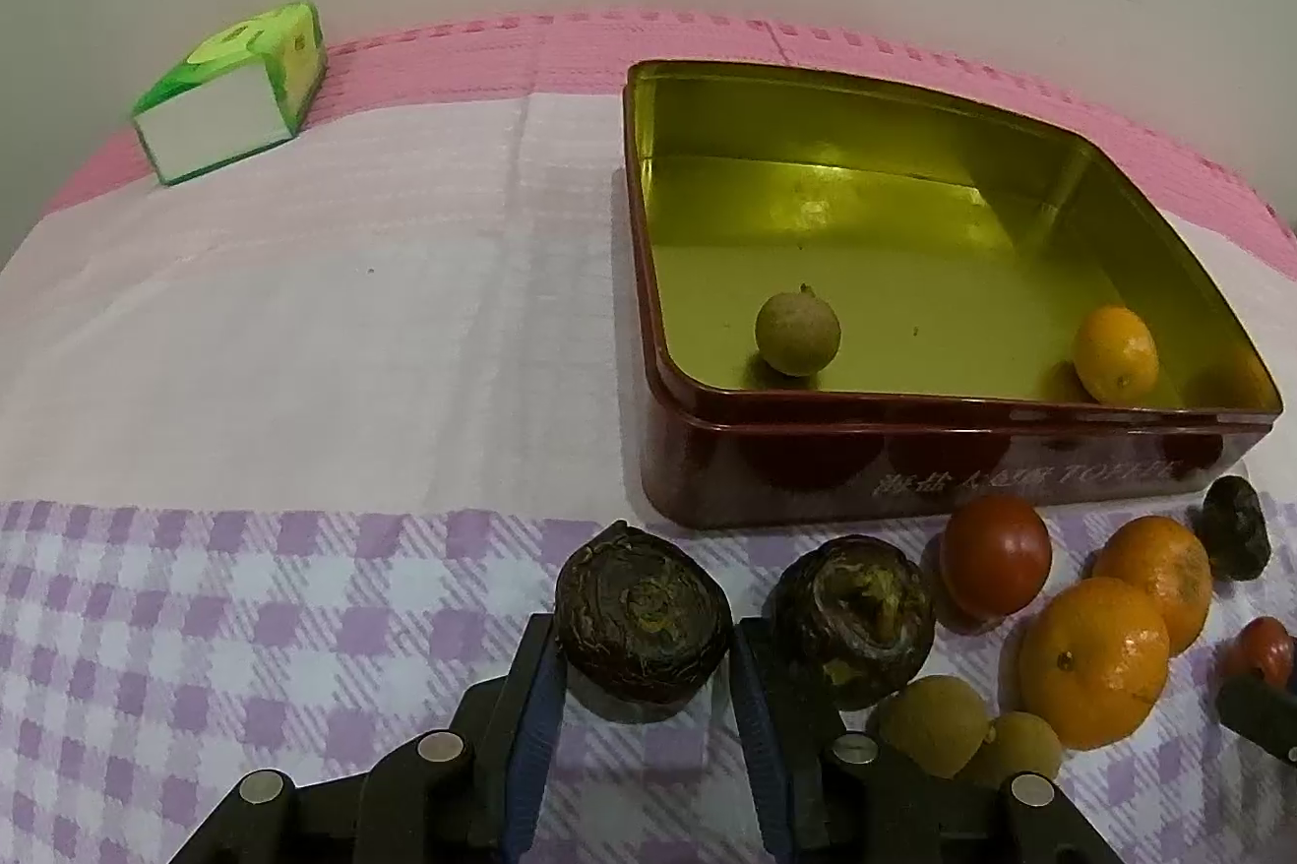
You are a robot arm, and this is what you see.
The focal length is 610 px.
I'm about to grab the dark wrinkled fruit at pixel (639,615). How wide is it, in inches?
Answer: Probably around 1.4 inches.
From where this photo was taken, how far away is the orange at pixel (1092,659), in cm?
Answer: Roughly 10.3 centimetres.
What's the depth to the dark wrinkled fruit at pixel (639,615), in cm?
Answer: Roughly 11.0 centimetres.
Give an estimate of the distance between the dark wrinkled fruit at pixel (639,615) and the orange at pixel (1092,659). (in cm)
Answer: They're about 10.3 centimetres apart.
